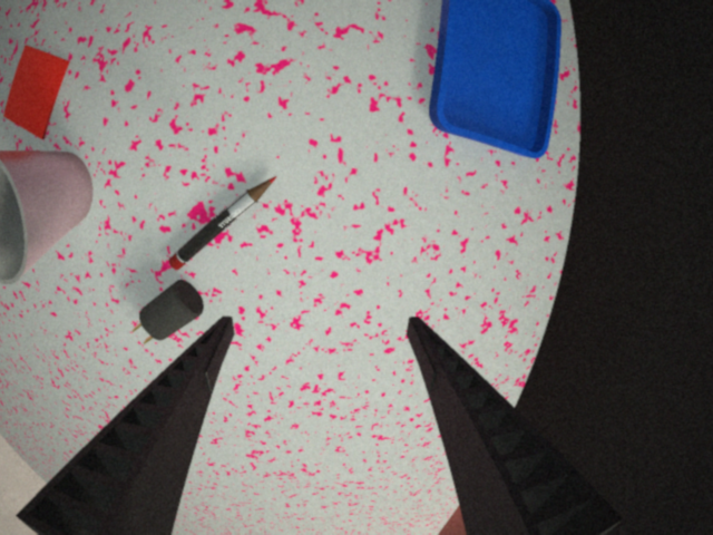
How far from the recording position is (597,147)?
0.386 metres

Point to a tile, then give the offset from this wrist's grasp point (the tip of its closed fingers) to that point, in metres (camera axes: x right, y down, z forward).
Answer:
(35,89), offset (-0.217, -0.155, 0.007)

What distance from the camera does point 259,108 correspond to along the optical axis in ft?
0.529

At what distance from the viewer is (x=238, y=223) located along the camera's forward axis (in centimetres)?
18.8

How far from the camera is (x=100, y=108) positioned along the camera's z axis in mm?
140

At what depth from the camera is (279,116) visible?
0.165 m

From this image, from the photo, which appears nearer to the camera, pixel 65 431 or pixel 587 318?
pixel 65 431

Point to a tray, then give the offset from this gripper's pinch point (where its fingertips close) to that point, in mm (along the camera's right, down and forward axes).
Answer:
(497, 73), offset (107, -144, 55)

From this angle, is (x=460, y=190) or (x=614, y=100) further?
(x=614, y=100)

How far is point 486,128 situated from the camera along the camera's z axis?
0.586ft

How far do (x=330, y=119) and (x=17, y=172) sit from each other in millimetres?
179

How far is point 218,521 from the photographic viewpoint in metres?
0.384

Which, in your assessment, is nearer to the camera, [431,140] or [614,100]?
[431,140]

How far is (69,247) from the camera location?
0.174 meters

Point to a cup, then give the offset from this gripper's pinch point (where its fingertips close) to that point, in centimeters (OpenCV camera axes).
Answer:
(41,200), offset (-15.2, -5.8, -0.5)

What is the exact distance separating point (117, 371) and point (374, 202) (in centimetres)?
27.7

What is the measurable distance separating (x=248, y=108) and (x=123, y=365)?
24.8 cm

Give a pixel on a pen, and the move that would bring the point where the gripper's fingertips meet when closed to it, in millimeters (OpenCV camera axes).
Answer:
(218, 224), offset (-70, -47, 67)

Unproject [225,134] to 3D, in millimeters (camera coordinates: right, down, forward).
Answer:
(-76, -80, 164)

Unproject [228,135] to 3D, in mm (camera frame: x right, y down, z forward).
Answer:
(-74, -79, 165)

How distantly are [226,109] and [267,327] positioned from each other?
0.152m

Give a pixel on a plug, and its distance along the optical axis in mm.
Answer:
(171, 311), 179 mm
